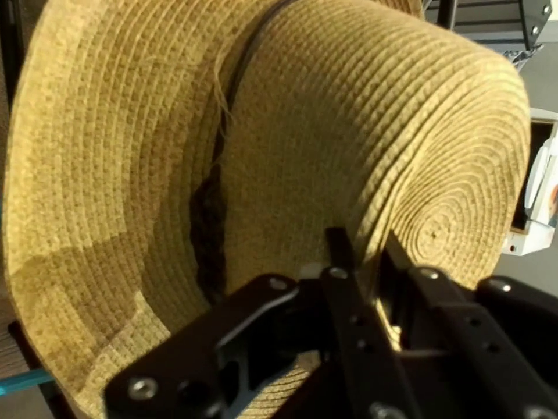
Camera-to-spot at (351, 375) range? I need it in inches. 3 in
Answer this for the image: the wide-brimmed brown straw hat at (276, 162) closer to the camera than the spot at (540, 70)? Reply YES or NO. YES
What's the distance between the wide-brimmed brown straw hat at (276, 162) and the spot at (351, 375)? I need it in inches. 4 in
